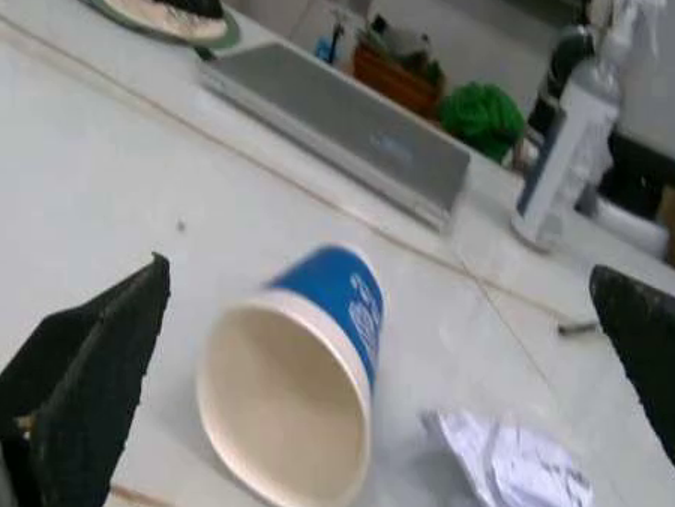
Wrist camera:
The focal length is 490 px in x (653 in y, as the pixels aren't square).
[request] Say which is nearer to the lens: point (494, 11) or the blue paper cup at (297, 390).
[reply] Closer: the blue paper cup at (297, 390)
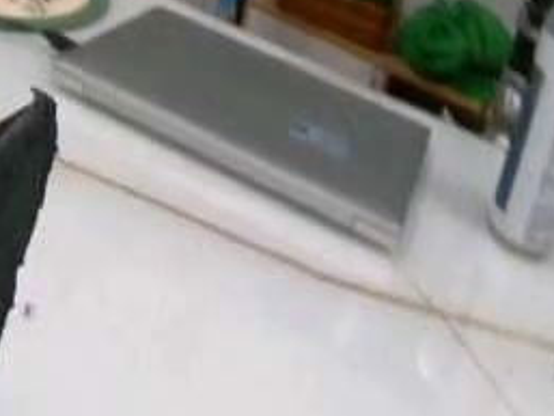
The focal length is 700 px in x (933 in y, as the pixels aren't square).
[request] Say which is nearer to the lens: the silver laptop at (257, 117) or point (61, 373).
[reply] Closer: point (61, 373)
